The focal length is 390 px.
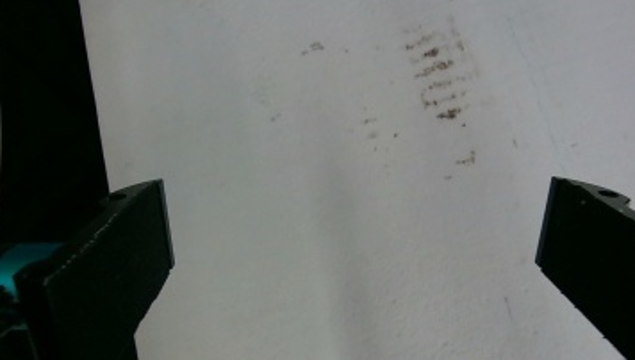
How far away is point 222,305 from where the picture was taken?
0.825 feet

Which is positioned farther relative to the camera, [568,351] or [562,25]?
[562,25]

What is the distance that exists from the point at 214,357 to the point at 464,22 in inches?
11.10

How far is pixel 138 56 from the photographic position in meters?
0.27

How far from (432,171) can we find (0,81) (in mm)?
367

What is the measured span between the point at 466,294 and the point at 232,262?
5.95 inches

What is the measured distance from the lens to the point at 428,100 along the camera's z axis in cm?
26.5

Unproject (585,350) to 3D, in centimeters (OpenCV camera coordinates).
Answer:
(16.5, 10.5, 24.3)

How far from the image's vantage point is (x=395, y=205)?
0.843ft

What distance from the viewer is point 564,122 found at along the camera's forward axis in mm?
261

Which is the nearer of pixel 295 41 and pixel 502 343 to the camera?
pixel 502 343

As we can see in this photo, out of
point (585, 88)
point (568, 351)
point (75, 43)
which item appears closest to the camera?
point (568, 351)

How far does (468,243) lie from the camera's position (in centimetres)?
25.3

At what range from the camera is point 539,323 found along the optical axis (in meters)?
0.24

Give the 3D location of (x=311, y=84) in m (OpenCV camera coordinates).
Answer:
(-0.004, -0.067, 0.268)

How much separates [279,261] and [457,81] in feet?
0.56

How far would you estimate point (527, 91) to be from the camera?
0.868 feet

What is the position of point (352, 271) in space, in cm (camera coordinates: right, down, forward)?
(2.2, 5.9, 25.2)

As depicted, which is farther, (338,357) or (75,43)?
(75,43)

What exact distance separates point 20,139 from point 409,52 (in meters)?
0.33

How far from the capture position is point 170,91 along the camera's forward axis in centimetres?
27.0

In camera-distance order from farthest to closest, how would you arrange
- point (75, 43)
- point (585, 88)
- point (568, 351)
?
point (75, 43) > point (585, 88) > point (568, 351)

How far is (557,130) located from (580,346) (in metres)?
0.14
